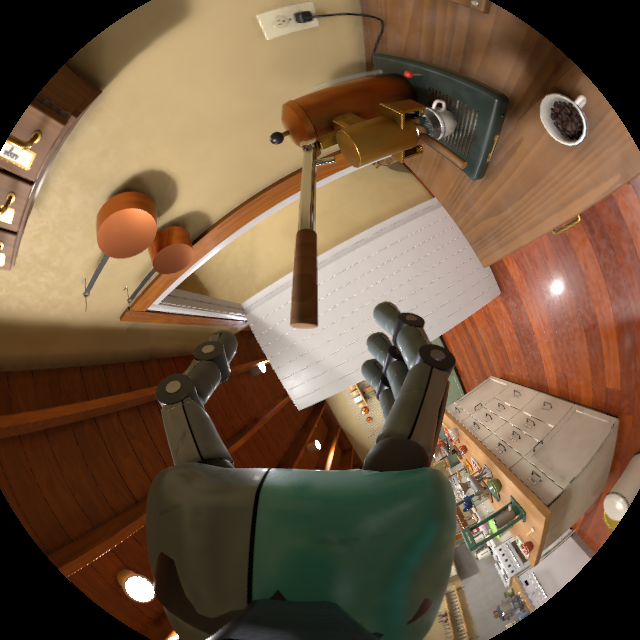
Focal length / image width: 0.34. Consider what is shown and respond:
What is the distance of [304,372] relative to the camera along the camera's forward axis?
1.62 m

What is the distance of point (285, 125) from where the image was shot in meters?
0.27

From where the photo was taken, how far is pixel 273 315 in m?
1.63

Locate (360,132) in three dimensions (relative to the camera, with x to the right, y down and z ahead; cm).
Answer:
(5.2, -24.1, 20.4)

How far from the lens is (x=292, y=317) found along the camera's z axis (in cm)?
19.2

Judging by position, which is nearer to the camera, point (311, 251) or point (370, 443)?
point (311, 251)

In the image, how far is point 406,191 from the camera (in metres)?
1.69

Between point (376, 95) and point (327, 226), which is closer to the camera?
point (376, 95)

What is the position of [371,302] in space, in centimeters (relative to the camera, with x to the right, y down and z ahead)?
(37.1, -12.6, 153.9)

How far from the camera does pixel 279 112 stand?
351 millimetres

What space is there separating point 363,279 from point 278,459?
2170 mm

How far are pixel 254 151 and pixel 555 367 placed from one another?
2.21m

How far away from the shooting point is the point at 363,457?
13.115 feet

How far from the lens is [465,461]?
165.9cm

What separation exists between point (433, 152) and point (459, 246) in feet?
4.57

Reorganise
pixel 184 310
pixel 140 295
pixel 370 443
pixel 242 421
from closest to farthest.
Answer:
pixel 140 295, pixel 184 310, pixel 242 421, pixel 370 443

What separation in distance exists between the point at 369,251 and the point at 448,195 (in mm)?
1129

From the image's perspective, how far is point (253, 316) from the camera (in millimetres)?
1647

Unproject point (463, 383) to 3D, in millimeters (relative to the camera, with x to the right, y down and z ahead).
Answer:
(2594, 1148, 3235)

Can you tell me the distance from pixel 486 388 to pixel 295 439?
2516 mm

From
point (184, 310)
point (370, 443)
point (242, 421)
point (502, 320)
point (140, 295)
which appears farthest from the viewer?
point (370, 443)

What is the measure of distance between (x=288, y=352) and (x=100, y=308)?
128.5 centimetres

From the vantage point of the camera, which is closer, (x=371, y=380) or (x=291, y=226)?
(x=371, y=380)
